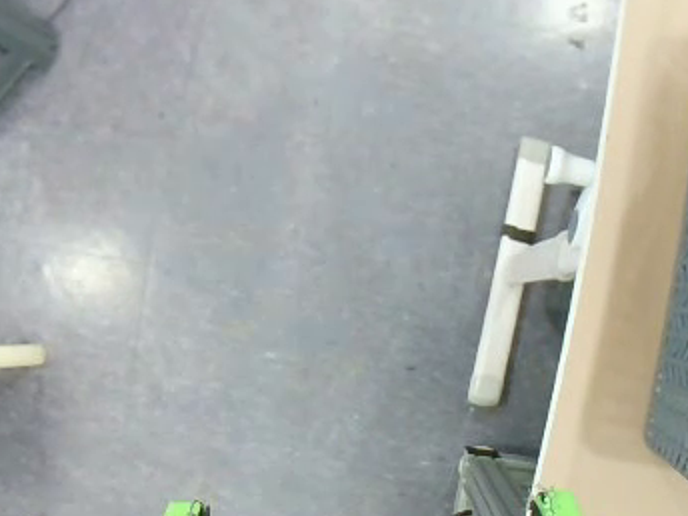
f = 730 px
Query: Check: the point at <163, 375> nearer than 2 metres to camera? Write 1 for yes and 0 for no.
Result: 1
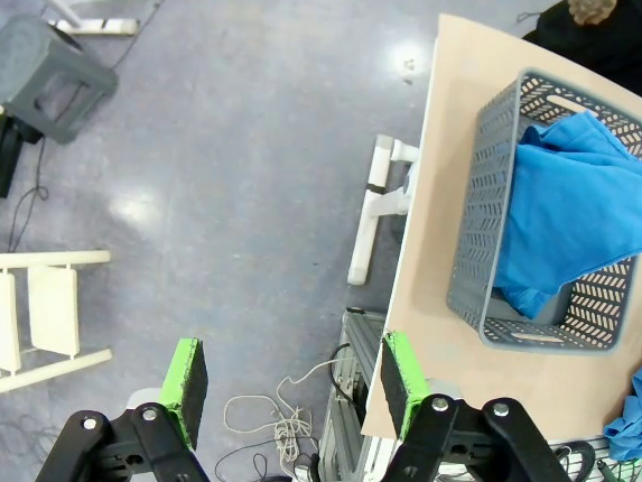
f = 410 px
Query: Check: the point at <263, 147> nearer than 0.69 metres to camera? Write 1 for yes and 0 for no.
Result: 0
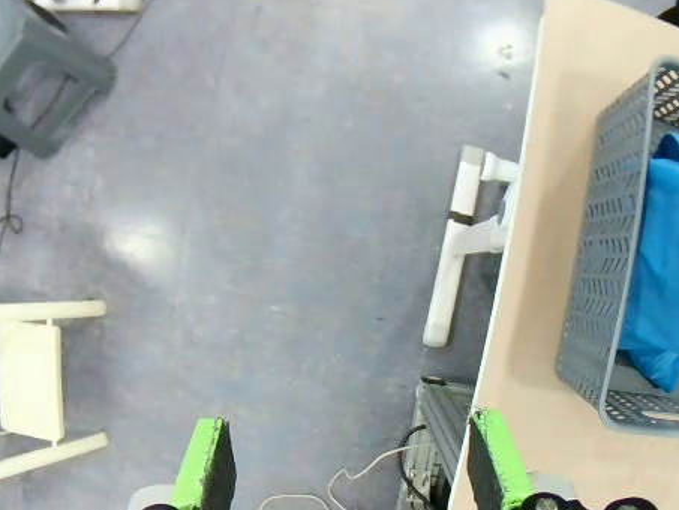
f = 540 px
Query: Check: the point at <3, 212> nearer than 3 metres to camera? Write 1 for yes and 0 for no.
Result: 1
